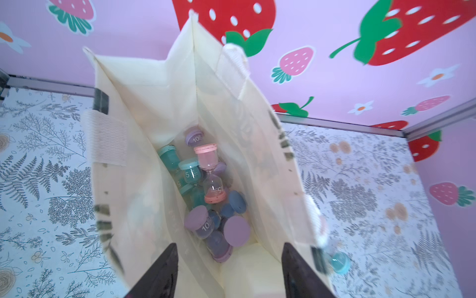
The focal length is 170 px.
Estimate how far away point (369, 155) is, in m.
0.494
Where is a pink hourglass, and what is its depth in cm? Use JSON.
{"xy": [215, 195], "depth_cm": 29.4}
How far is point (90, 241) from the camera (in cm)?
30.3
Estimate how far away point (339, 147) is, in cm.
48.0
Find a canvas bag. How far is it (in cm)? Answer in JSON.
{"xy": [154, 97], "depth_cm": 18.5}
